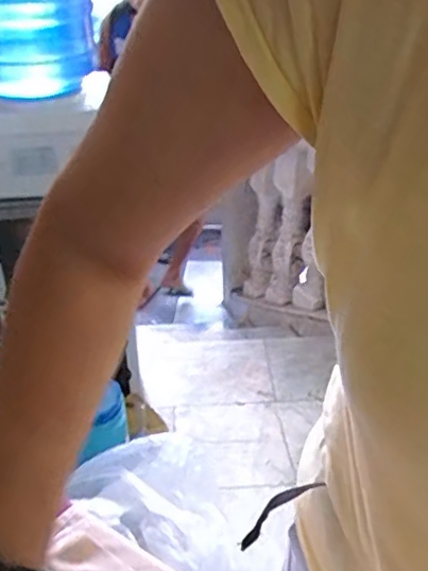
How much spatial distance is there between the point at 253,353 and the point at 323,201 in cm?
176.7

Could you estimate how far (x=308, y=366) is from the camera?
76.37 inches

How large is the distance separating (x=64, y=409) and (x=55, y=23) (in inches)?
36.77

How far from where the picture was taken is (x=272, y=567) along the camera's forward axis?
1.380m

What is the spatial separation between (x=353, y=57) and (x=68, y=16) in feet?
3.504

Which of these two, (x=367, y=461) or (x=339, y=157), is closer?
(x=339, y=157)

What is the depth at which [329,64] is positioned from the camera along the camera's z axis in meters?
0.218

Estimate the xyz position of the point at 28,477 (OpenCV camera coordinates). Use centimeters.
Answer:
(-10.8, 11.2, 36.0)

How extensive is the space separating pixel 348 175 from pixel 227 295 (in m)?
2.542

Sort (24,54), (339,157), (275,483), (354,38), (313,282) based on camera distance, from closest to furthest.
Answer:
(354,38), (339,157), (24,54), (275,483), (313,282)

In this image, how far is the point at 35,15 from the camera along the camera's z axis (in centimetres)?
107.2

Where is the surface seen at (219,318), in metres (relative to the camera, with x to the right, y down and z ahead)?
(0.023, 0.146, 2.695)

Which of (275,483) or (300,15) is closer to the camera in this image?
(300,15)

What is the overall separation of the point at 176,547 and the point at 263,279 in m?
1.652

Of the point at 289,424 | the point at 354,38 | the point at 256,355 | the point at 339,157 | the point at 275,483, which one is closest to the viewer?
the point at 354,38

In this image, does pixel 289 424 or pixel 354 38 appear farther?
pixel 289 424

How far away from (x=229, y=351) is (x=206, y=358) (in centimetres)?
8.2

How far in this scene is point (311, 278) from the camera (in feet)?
7.562

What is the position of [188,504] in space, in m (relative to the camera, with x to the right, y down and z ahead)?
(-0.043, 0.373, 1.054)

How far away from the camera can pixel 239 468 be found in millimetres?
1601

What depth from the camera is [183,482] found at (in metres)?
1.078

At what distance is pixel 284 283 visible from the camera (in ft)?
7.983

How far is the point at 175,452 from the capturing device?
1.099 metres
